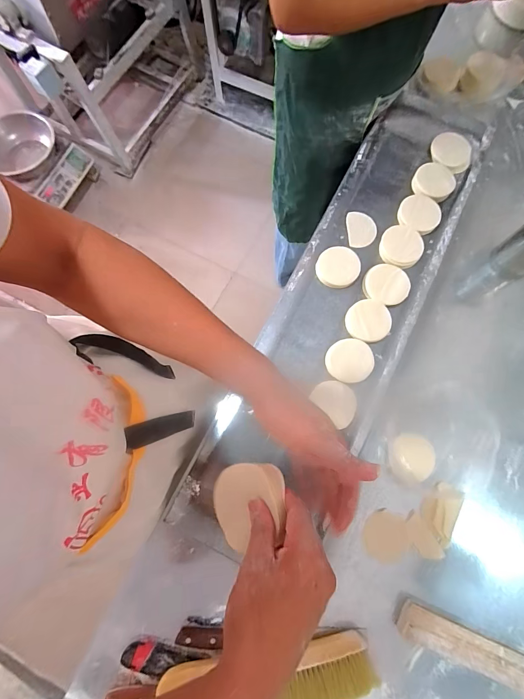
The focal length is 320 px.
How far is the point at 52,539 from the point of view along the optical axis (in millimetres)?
273

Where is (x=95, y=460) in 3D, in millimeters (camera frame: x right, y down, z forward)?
(-162, 110, 320)

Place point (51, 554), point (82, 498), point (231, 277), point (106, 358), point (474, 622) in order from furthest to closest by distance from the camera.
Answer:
point (231, 277)
point (474, 622)
point (106, 358)
point (82, 498)
point (51, 554)

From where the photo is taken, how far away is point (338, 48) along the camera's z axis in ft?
2.103

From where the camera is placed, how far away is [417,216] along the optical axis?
0.704 metres

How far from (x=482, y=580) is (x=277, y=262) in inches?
47.16

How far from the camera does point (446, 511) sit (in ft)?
1.915

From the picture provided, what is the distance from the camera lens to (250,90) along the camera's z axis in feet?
5.936

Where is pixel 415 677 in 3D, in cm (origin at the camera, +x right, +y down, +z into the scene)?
(26.8, 57.3, 53.5)

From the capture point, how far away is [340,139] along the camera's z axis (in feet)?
2.653

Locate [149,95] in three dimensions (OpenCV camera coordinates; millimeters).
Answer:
(-641, -1460, 1960)

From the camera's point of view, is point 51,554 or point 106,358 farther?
point 106,358

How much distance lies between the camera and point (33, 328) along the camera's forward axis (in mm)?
259

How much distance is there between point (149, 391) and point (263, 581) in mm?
370

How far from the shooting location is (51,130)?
5.124 ft

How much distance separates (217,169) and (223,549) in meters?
1.918

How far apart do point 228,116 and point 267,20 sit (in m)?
0.510

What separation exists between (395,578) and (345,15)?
96.0 centimetres

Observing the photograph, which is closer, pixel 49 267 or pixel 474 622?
pixel 49 267

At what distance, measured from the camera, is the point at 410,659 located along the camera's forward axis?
0.535 meters

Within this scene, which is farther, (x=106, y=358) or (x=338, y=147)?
(x=338, y=147)

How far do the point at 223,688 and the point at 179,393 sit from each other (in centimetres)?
47.2

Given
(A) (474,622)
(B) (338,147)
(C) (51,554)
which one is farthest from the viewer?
(B) (338,147)
